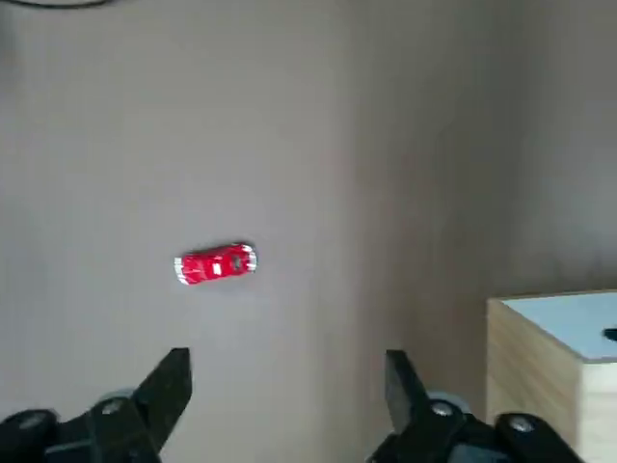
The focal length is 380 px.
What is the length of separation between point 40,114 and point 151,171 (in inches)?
6.96

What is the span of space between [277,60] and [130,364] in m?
0.52

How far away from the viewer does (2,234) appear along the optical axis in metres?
0.56

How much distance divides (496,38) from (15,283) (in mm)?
800

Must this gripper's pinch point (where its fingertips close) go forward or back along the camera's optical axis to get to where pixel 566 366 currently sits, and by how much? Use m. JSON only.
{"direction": "forward", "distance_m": 0.255}

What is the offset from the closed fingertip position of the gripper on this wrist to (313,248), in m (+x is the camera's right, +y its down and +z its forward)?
(0.014, -0.033, 0.412)

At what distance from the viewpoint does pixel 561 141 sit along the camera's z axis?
1.771ft

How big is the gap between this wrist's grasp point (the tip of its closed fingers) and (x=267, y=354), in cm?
46.5

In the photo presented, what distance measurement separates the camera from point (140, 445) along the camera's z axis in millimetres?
81

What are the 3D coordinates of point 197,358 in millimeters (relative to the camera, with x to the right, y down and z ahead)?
(-181, 195, 598)

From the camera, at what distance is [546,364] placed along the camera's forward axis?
1.466 ft

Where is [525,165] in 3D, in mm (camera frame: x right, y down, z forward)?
(317, -105, 546)

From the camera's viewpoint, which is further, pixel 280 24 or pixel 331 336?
pixel 331 336

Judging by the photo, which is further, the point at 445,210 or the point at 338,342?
the point at 338,342

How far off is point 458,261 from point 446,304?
0.227 ft

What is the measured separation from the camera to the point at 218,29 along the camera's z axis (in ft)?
1.69

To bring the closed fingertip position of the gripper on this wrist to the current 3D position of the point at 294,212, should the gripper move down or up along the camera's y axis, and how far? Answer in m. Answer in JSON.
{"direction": "up", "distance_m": 0.087}

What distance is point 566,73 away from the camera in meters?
0.52

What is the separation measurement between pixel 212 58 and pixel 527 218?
51.6cm

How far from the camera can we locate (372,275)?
57.4 centimetres

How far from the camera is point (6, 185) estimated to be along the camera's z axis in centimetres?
55.2

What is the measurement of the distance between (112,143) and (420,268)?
1.623 feet

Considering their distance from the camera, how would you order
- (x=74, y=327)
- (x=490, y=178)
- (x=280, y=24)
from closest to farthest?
(x=280, y=24), (x=490, y=178), (x=74, y=327)

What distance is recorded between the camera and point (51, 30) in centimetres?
51.6

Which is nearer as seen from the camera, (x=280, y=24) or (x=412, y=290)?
(x=280, y=24)

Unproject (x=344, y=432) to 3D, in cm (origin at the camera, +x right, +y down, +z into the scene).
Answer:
(5.7, 32.6, 61.9)

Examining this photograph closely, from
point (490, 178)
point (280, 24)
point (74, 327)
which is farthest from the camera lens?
point (74, 327)
